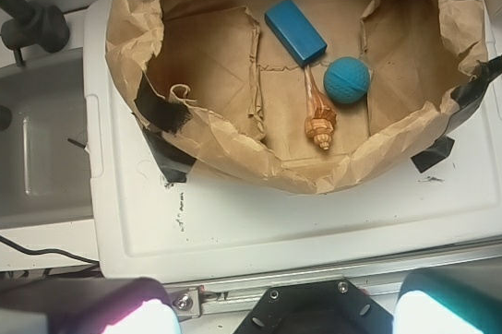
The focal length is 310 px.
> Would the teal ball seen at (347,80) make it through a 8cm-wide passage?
yep
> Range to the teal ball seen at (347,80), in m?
0.255m
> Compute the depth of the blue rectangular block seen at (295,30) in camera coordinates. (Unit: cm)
28.1cm
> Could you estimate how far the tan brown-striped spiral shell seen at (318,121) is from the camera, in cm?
26.3cm
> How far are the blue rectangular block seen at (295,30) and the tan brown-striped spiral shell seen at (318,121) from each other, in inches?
3.7in
